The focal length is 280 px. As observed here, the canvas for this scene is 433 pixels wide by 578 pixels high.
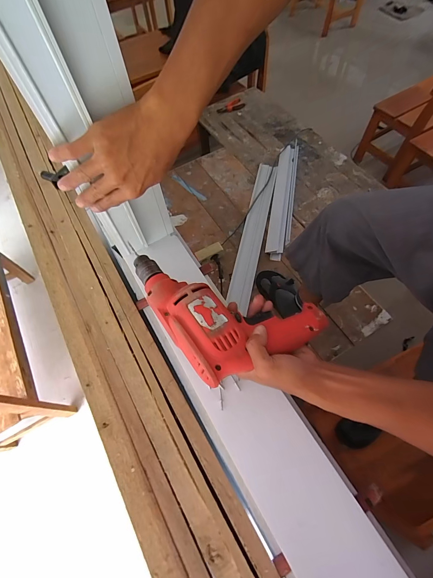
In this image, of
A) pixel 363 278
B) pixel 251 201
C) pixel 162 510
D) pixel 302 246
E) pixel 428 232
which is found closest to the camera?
pixel 162 510

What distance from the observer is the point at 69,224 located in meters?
0.586

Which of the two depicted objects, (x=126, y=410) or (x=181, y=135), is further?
(x=126, y=410)

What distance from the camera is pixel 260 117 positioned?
59.58 inches

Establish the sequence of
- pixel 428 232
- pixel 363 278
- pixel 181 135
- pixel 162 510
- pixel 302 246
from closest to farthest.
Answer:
1. pixel 181 135
2. pixel 162 510
3. pixel 428 232
4. pixel 363 278
5. pixel 302 246

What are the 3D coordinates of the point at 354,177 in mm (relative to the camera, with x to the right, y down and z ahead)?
(623, -504, 1259)

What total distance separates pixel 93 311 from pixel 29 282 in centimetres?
171.2

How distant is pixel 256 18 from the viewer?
0.244 m

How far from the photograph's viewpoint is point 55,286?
531 mm

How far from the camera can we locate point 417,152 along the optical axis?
6.113 feet

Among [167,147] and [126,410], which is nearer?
[167,147]

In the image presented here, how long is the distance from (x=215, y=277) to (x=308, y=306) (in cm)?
70.1

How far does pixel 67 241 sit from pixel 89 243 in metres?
0.053

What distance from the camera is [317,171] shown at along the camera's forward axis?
4.291ft

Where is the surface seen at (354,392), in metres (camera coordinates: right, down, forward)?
(0.155, 0.116, 0.314)

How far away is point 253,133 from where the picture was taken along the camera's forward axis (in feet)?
4.844

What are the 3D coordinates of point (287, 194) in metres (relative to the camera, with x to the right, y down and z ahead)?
(0.316, -0.419, 1.243)

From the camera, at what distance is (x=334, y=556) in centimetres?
31.8

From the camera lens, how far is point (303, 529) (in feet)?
1.095

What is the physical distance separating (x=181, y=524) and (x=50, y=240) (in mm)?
542

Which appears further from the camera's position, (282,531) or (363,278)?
(363,278)

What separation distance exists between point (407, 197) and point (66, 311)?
66.1cm

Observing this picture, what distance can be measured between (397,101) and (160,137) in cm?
241.9
